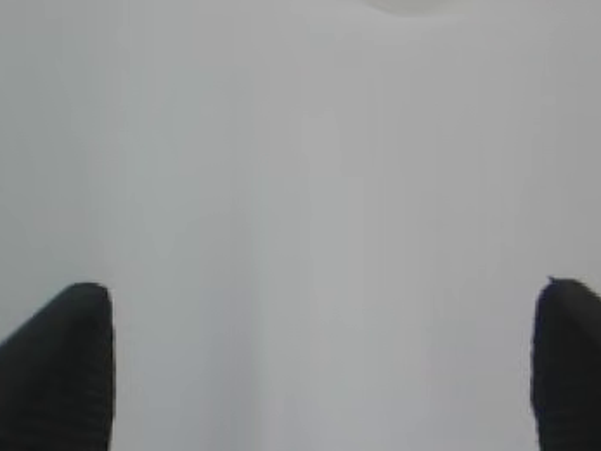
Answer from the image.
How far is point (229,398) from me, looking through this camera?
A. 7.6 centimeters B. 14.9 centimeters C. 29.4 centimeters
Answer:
C.
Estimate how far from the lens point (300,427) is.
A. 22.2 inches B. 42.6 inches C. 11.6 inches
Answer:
C.
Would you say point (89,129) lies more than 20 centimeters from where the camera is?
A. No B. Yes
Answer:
B.
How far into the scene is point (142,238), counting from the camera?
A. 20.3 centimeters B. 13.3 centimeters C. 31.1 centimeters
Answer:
C.
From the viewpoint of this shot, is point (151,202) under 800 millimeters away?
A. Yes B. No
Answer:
A.
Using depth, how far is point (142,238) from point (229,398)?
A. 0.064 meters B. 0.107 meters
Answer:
A.
